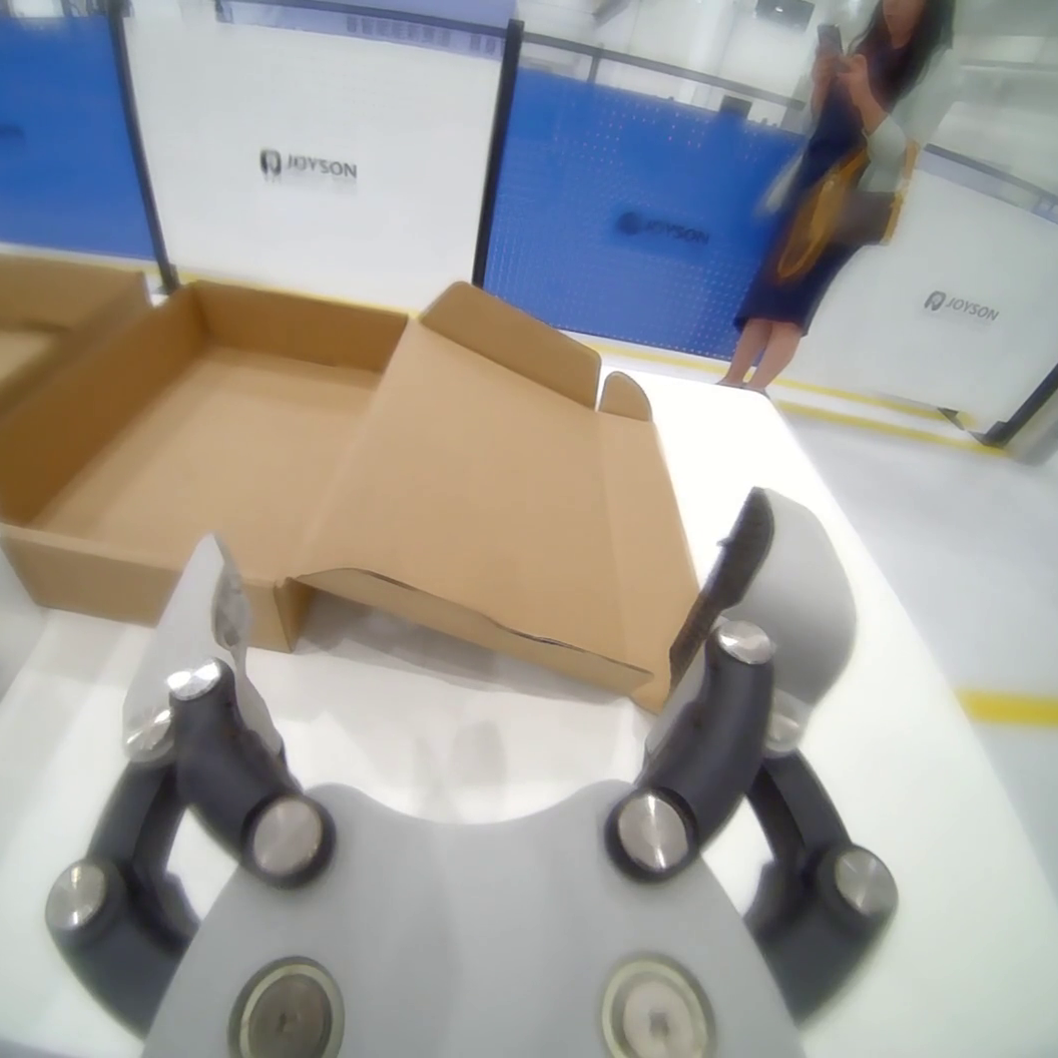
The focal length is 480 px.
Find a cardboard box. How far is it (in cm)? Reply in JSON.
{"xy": [443, 472], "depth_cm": 33.3}
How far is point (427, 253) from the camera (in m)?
2.154
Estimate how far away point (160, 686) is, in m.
0.080
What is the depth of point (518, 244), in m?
2.094
